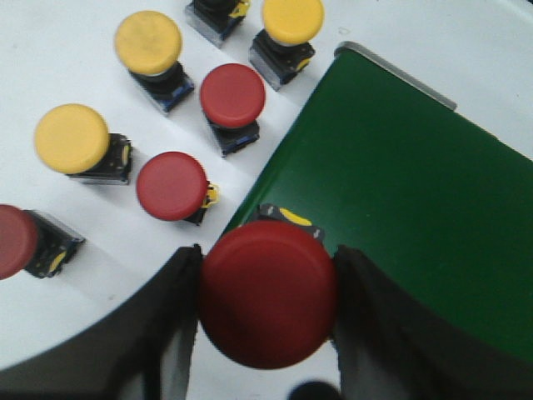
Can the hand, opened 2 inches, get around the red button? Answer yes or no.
yes
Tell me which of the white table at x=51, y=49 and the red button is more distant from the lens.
It would be the white table.
